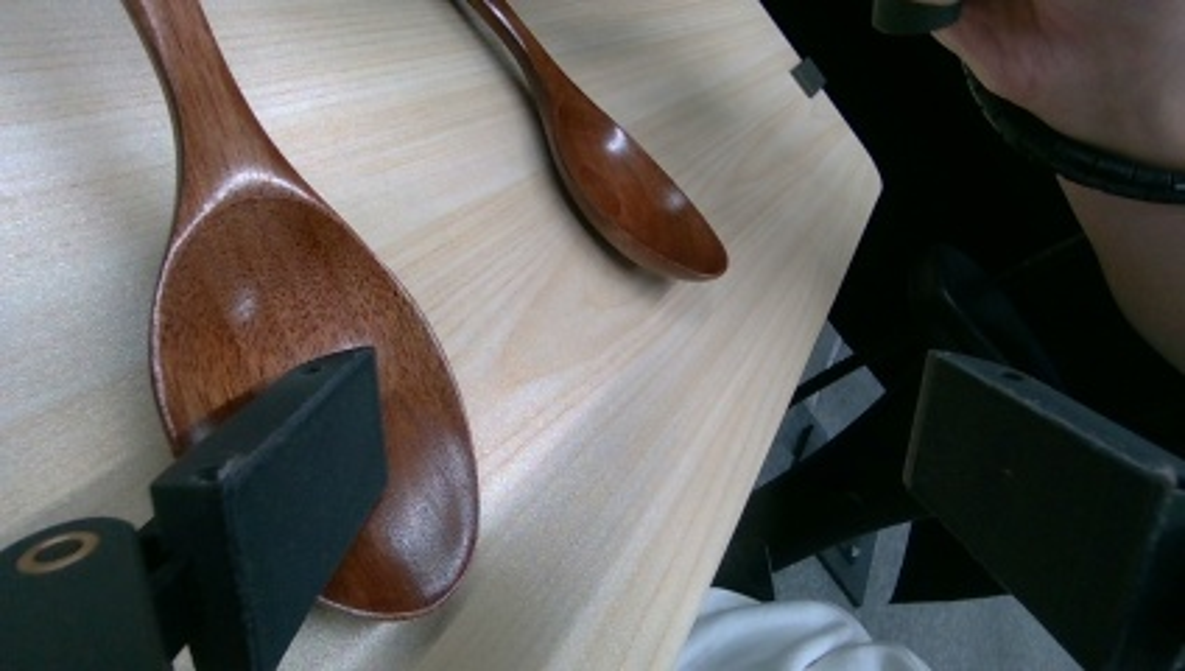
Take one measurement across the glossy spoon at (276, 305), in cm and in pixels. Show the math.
True size ≈ 3.4 cm
Edge pixels: (157, 392), (361, 244)
Apparent size = √((361 - 157)² + (392 - 244)²) = 252 px
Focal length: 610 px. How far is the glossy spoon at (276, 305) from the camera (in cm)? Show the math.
Distance from the camera = focal length · true size / apparent size = 610 · 3.4 / 252 = 8.2 cm
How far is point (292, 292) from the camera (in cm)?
8.3
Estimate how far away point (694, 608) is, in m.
0.14
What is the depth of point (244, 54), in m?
0.12
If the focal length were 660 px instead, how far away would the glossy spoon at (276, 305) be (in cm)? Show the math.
Distance from the camera = focal length · true size / apparent size = 660 · 3.4 / 252 = 8.9 cm
